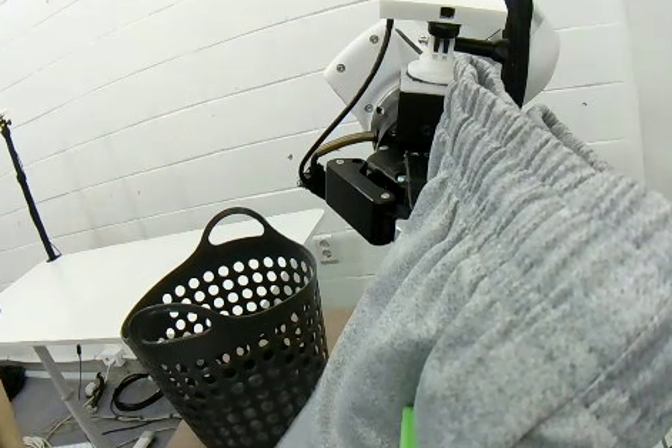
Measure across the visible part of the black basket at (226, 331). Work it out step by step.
Real span ~ 23.7 cm
Opposite edges: (175, 409), (312, 255)
Apparent span = sqrt((312 - 175)**2 + (409 - 255)**2) = 206 px
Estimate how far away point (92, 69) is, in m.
1.723
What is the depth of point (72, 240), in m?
2.118
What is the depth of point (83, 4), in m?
1.605
